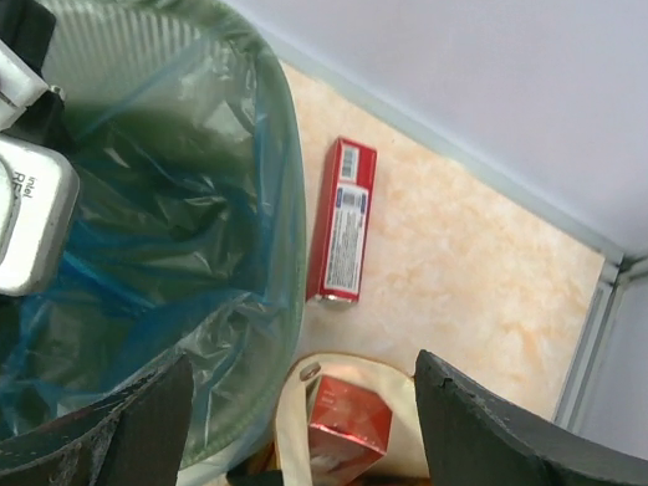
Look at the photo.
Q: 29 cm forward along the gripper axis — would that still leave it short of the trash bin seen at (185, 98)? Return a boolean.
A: false
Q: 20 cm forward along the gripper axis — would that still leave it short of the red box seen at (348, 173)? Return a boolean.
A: true
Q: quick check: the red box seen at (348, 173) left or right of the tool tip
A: Hmm, right.
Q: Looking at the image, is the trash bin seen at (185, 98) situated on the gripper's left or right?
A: I'd say left.
